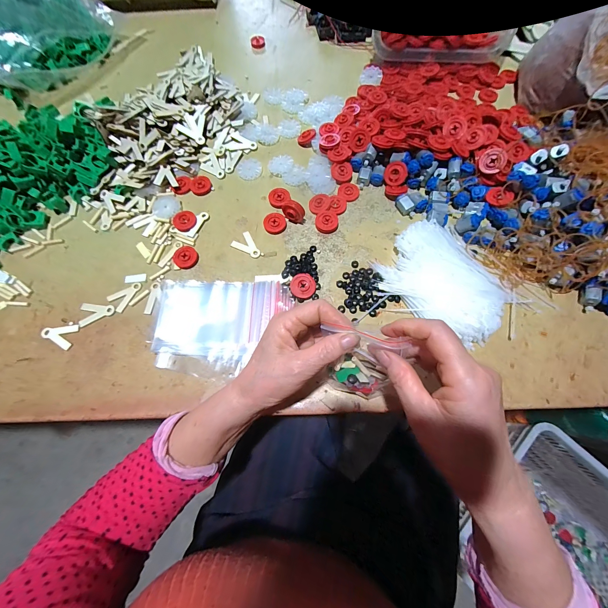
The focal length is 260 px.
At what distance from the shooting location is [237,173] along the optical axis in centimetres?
41.6

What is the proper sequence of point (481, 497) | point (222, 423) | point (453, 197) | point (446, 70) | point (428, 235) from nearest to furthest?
1. point (481, 497)
2. point (222, 423)
3. point (428, 235)
4. point (453, 197)
5. point (446, 70)

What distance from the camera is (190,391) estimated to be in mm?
310

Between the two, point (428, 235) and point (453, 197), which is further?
point (453, 197)

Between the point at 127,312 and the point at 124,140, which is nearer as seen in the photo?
the point at 127,312

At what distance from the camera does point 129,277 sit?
0.354 m

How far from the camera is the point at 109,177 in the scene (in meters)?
0.400

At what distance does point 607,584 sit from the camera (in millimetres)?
760

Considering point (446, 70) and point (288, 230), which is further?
point (446, 70)

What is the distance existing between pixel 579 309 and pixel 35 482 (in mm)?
1569

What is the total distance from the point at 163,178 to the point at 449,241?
41.9cm

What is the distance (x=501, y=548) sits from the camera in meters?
0.173

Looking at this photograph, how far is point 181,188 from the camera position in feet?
1.320

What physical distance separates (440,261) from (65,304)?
1.601ft

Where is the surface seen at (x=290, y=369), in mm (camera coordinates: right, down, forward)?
(-11, 55, 221)

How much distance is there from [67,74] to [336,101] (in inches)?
19.82

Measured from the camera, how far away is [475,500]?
171 mm

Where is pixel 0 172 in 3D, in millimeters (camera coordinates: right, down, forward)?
(-414, -179, 356)

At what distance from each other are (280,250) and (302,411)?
0.214 metres

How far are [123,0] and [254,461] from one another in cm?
91.7

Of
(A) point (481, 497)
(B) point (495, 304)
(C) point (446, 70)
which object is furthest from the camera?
(C) point (446, 70)

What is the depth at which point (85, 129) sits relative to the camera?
15.66 inches

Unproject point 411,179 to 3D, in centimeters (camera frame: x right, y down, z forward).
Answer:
(16.1, -18.6, 39.0)
